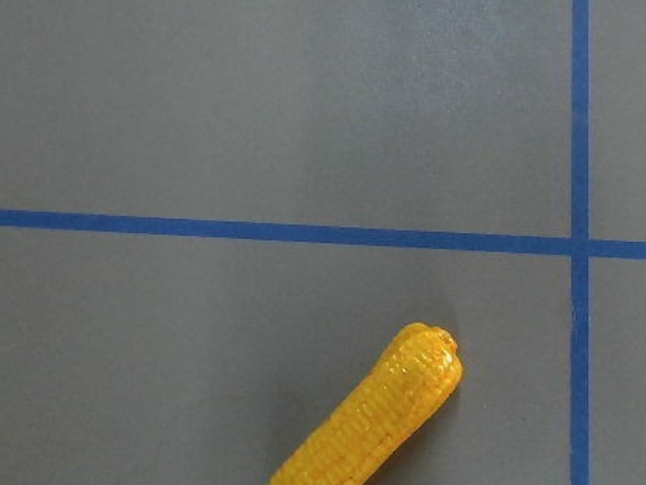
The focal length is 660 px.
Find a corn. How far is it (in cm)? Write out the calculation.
Location: (415, 377)
Edge pixels: (340, 405), (392, 451)
Span in pixels = √((392 - 340)² + (451 - 405)²) = 69 px
Actual span ≈ 3.4 cm
Distance = focal length · actual span / span in pixels = 660 · 3.4 / 69 = 32.5 cm
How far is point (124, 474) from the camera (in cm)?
36.2
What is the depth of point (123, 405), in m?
0.370
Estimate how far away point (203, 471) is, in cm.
36.1
